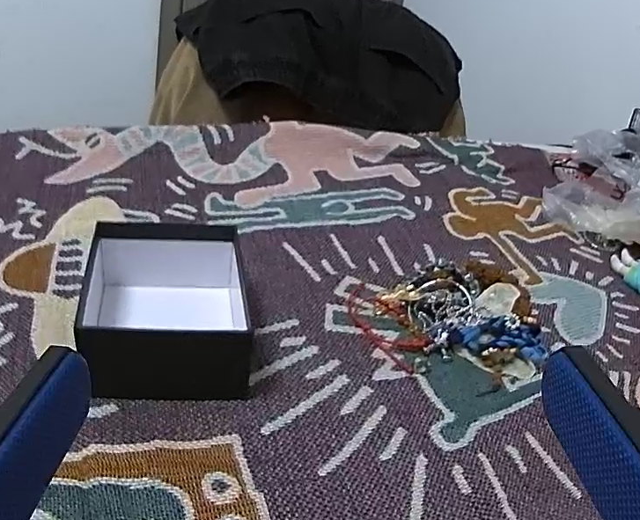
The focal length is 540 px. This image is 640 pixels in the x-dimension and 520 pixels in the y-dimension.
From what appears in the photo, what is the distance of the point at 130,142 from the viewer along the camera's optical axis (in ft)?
1.915

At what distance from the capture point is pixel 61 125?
1.694 meters

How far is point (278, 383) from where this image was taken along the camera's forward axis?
35.2 centimetres

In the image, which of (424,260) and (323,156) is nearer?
(424,260)

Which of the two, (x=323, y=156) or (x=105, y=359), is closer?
(x=105, y=359)

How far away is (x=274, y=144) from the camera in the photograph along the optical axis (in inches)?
25.22

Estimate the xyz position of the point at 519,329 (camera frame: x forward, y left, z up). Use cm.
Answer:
(40.2, -15.5, -5.7)

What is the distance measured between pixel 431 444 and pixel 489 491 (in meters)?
0.049

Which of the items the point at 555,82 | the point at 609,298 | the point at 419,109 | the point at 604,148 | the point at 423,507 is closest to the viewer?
the point at 423,507

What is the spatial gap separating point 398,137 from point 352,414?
0.466 meters

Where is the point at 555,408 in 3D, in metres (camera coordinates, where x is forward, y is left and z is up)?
(0.108, -0.051, -0.034)

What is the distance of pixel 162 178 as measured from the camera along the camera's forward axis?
0.550 m

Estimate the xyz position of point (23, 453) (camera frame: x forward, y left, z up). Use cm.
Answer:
(8.0, 5.1, -3.5)

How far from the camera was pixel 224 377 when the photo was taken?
0.318 m

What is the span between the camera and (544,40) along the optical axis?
1.235m

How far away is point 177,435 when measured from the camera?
30.1cm

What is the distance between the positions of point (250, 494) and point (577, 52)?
4.102ft

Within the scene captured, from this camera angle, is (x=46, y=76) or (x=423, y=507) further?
(x=46, y=76)

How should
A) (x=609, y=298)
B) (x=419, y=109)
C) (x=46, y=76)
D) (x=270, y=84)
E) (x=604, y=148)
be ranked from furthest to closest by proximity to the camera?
(x=46, y=76) → (x=419, y=109) → (x=270, y=84) → (x=604, y=148) → (x=609, y=298)

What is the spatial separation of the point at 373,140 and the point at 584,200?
28.4cm

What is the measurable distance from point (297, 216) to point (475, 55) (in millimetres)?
1231

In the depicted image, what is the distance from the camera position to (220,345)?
30.3 centimetres

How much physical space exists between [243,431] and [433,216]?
0.343 metres
